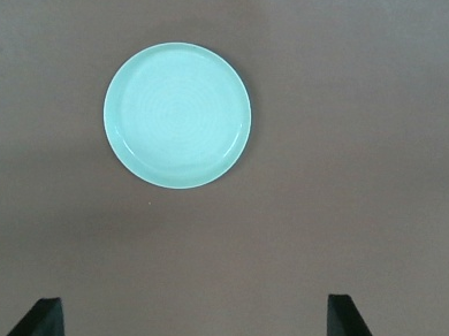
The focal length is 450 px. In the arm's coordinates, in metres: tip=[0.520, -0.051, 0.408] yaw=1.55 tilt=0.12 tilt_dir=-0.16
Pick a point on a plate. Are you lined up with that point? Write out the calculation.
Plate: at (177, 102)
Going straight down, the gripper lands at: (223, 119)
Gap right in the image ≈ -0.056 m
Gap up in the image ≈ 0.021 m
Image right, in the arm's axes = (cos(yaw), sin(yaw)) = (cos(1.55), sin(1.55)) = (0.021, 1.000)
Image up, in the arm's axes = (-sin(yaw), cos(yaw)) = (-1.000, 0.021)
Move = gap right * image right + gap up * image up = -0.056 * (0.021, 1.000) + 0.021 * (-1.000, 0.021) = (-0.022, -0.056) m
New position = tip + move = (0.520, -0.051) + (-0.022, -0.056) = (0.498, -0.107) m
Distance to move = sqrt((-0.022)^2 + (-0.056)^2) = 0.060 m
Lined up (within 0.02 m)? 0.060 >= 0.02, so no
